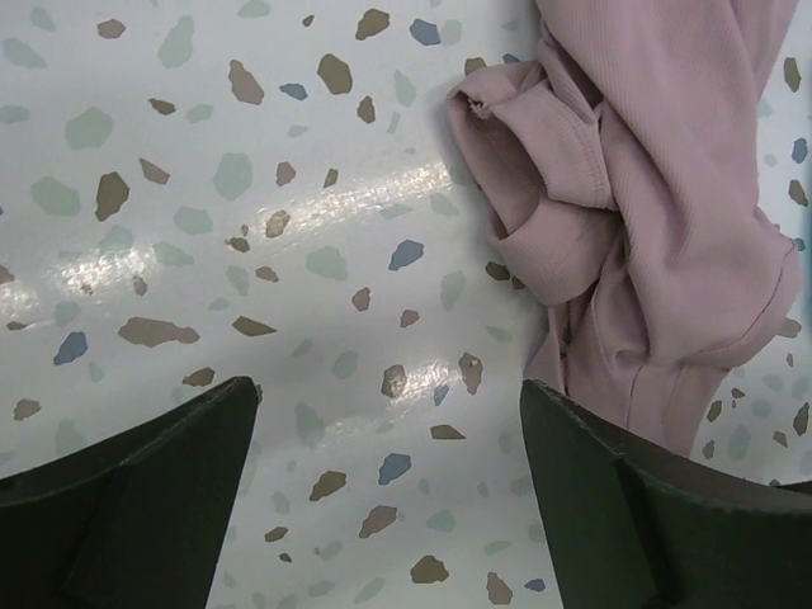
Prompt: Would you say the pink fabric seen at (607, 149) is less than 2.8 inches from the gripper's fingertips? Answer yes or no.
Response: No.

